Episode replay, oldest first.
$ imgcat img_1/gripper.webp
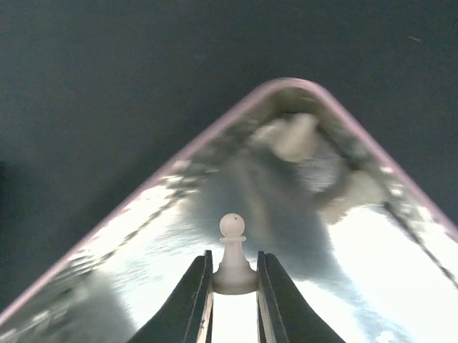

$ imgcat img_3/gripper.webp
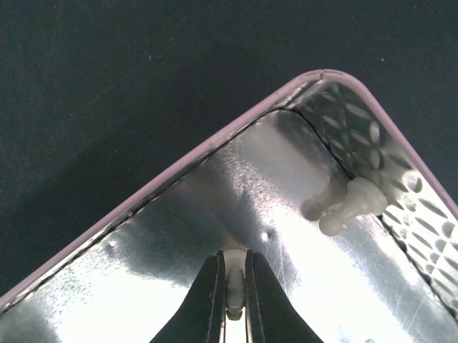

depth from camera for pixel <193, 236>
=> approximately 11.4 cm
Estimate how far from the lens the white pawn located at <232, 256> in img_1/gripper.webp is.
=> approximately 9.1 cm
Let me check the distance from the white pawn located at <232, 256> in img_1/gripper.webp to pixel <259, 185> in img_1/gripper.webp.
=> approximately 4.9 cm
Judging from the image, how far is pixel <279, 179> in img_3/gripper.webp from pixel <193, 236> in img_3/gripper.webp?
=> approximately 4.2 cm
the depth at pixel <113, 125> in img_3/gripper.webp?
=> approximately 11.4 cm
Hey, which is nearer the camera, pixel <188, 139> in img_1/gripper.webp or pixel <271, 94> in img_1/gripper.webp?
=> pixel <271, 94> in img_1/gripper.webp
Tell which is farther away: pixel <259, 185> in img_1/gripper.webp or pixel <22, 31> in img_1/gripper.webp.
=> pixel <22, 31> in img_1/gripper.webp
